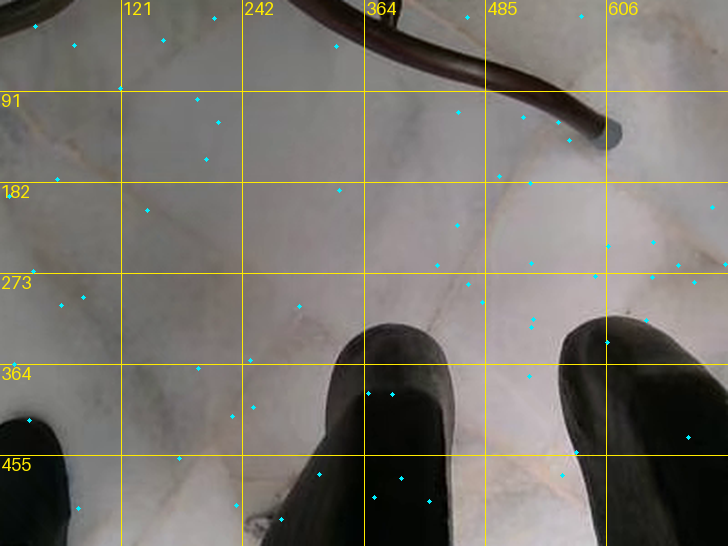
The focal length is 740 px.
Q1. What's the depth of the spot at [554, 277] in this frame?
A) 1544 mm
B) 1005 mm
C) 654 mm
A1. C) 654 mm

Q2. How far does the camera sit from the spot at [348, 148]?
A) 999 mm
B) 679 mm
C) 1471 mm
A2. B) 679 mm

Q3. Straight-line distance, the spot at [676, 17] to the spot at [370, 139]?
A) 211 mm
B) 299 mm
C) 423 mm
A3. B) 299 mm

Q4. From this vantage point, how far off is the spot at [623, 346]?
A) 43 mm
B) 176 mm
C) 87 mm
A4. C) 87 mm

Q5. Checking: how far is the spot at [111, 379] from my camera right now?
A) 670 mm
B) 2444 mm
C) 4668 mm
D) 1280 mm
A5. A) 670 mm

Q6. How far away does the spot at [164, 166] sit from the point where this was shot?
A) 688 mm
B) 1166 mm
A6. A) 688 mm

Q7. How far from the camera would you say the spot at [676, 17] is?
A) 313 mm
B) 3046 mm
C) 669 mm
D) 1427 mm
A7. C) 669 mm

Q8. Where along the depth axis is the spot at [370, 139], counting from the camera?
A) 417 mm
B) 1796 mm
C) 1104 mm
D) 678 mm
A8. D) 678 mm

